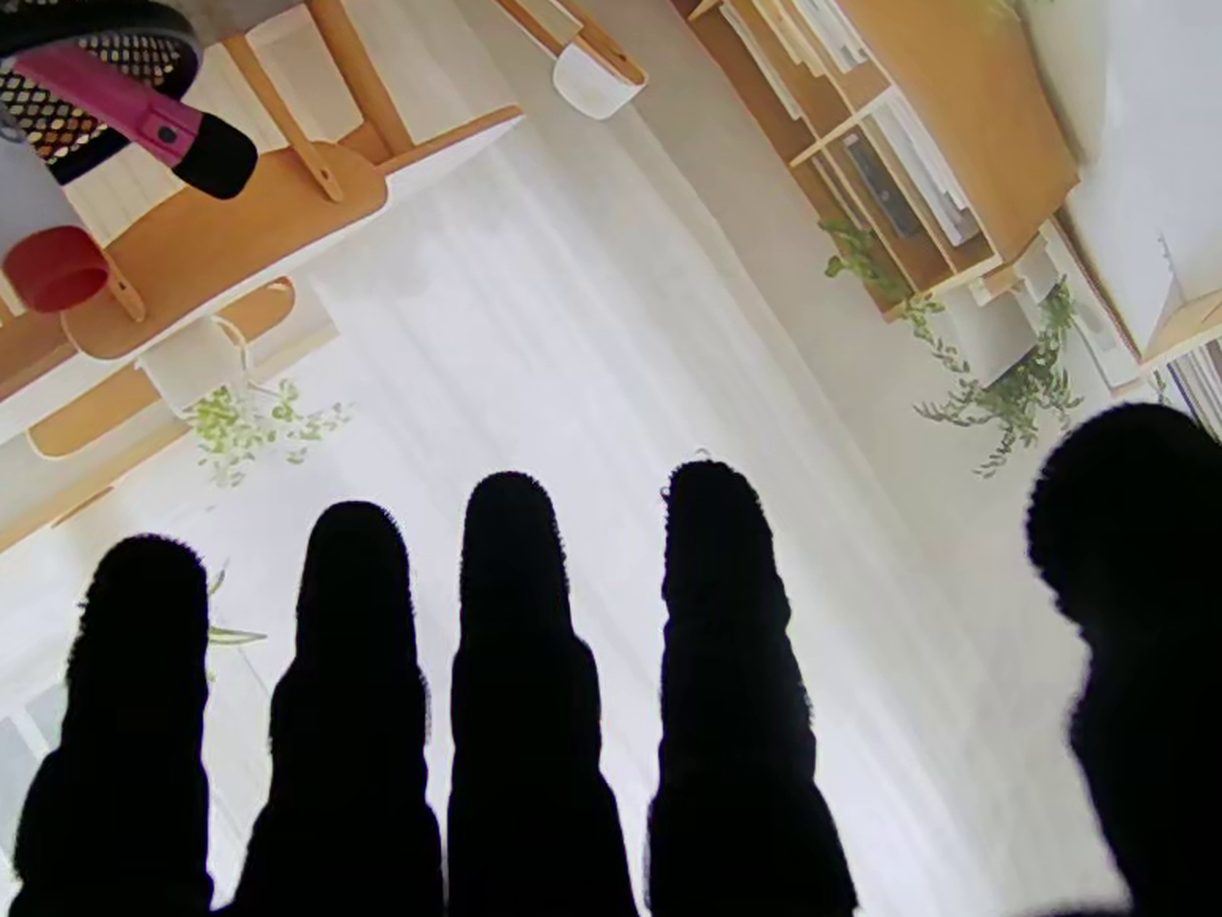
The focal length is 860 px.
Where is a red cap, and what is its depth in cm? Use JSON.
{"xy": [55, 263], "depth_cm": 12.9}
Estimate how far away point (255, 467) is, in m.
0.429
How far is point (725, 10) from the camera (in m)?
0.542
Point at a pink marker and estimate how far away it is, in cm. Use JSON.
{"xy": [181, 134], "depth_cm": 19.0}
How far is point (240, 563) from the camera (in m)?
0.423
